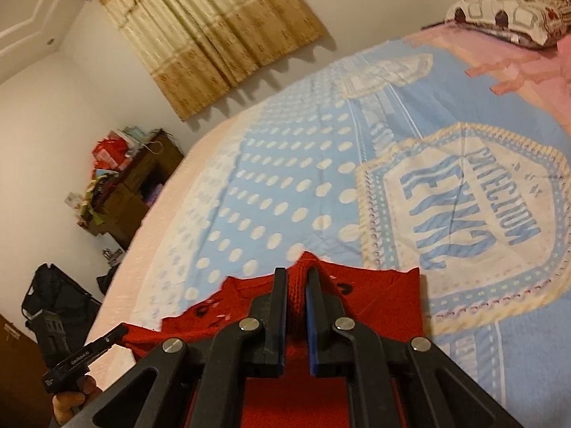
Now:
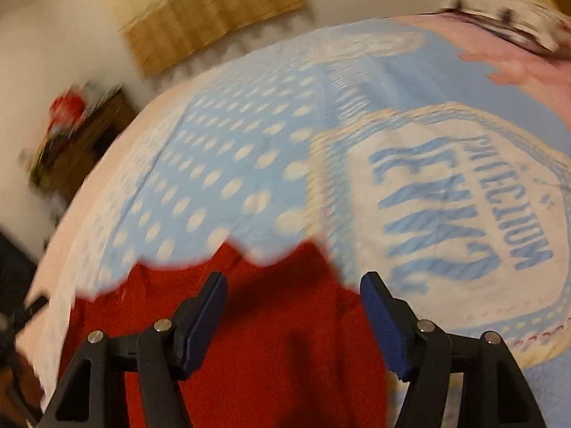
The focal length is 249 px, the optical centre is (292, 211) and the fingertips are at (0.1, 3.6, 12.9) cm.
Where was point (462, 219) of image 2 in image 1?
[468, 215]
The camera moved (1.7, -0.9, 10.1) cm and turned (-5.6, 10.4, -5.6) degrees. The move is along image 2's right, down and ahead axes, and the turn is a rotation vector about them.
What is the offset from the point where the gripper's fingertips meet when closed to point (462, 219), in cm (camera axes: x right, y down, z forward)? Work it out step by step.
Match in image 1: (468, 215)
Lens distortion: too large to triangulate
Estimated depth ≈ 17.9 cm
Right of the camera ≈ 14.8 cm
Down from the camera ≈ 0.7 cm
From the fingertips = (right, down, depth) - fingertips = (14.8, 0.7, 17.9) - (0.1, 3.6, 12.9) = (14.7, -2.9, 5.0) cm
Would closing now pinch that exact spot? no
